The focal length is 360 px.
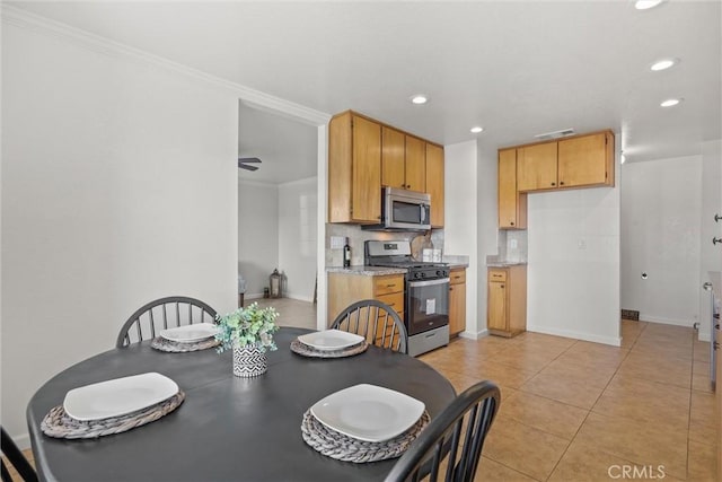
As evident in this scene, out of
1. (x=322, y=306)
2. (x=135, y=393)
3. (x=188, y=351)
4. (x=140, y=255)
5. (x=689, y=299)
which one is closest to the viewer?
(x=135, y=393)

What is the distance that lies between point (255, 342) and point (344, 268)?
2.51 metres

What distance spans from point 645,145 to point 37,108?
584cm

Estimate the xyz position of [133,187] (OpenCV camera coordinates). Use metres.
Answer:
(-1.46, -0.34, 2.33)

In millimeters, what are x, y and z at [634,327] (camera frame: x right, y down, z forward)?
(3676, 1167, 4875)

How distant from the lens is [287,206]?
786 centimetres

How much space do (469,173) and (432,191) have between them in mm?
492

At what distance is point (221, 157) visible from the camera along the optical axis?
276 cm

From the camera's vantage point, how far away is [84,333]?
7.06 ft

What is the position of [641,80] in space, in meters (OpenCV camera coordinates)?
(2.11, -1.20, 2.72)

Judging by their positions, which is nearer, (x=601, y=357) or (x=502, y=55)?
(x=502, y=55)

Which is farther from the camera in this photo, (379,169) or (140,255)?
(379,169)

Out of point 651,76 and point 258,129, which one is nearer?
point 651,76

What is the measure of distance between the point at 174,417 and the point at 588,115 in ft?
13.1

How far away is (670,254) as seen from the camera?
16.6 ft

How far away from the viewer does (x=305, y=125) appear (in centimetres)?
395

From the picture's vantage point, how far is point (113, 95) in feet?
7.44

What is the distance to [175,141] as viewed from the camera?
2.51 meters

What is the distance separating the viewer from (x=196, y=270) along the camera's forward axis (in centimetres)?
261

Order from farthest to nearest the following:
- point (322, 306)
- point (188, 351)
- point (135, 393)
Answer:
point (322, 306) > point (188, 351) > point (135, 393)

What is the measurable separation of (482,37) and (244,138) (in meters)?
3.21

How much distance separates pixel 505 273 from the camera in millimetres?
4398

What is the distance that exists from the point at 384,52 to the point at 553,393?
277cm
